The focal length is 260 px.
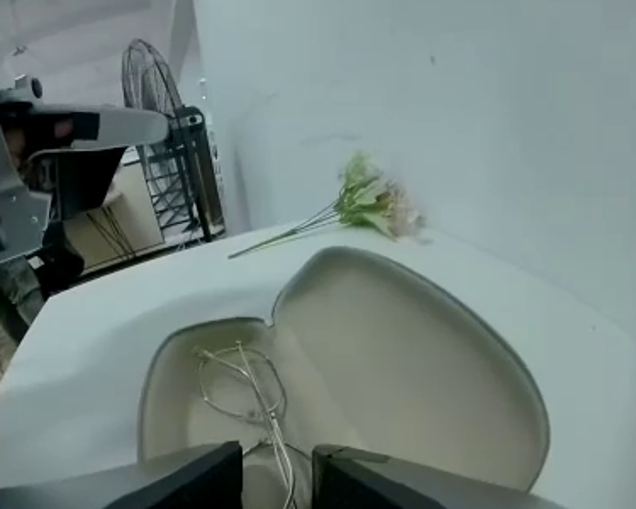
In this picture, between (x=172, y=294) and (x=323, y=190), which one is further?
(x=323, y=190)

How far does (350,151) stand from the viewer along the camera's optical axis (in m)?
0.539

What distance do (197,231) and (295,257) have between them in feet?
8.634

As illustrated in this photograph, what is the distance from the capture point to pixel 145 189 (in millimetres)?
2234

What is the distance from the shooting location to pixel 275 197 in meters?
0.939

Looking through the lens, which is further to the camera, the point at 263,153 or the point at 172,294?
the point at 263,153

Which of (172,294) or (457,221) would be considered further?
(457,221)

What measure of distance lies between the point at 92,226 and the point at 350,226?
2736 millimetres

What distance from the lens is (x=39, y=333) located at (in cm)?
18.6

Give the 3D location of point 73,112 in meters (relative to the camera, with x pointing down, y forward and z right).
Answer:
(-0.111, 0.127, -0.160)

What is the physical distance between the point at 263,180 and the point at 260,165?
0.201 feet

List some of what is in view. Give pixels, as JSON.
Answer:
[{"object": "open glasses case", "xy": [412, 363]}]

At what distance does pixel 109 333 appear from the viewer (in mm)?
189

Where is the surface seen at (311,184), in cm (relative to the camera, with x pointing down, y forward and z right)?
(-19.0, 70.6, -1.6)

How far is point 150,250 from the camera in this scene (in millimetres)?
2365

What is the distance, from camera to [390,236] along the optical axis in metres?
0.372

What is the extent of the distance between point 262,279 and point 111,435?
207 mm

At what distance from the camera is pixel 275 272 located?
0.960 feet
